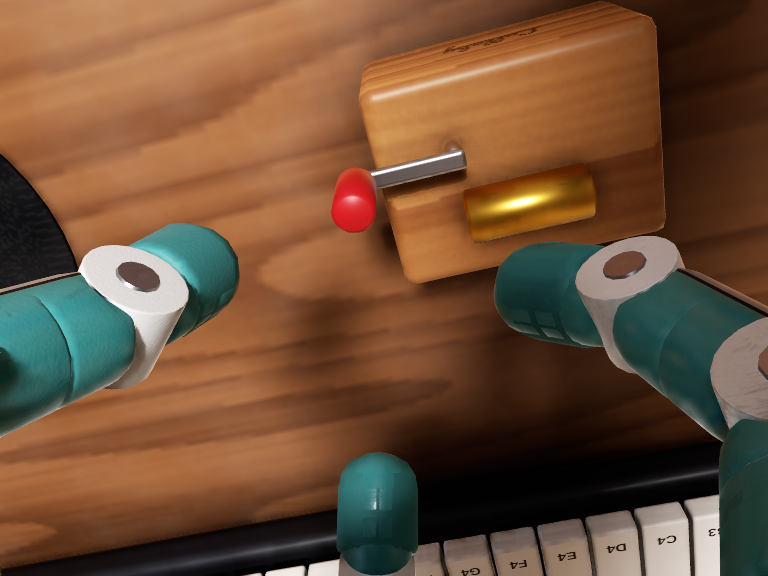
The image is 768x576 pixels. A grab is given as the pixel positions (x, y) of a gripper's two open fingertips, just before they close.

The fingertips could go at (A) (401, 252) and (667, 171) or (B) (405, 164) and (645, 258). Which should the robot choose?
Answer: A

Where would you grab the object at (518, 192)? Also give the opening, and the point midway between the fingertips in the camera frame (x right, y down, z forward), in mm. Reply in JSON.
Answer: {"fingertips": [[422, 232], [637, 170]], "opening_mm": 70, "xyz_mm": [46, -28, 211]}

